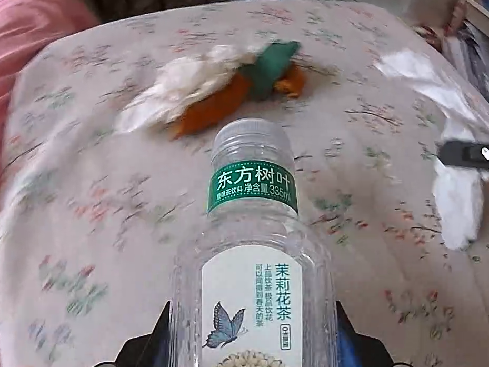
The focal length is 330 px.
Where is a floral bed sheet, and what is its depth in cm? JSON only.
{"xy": [411, 296], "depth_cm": 17.8}
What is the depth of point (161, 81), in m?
0.207
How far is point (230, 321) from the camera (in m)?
0.093
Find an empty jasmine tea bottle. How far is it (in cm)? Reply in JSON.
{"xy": [256, 333], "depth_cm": 9.1}
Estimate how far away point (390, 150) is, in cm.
23.9
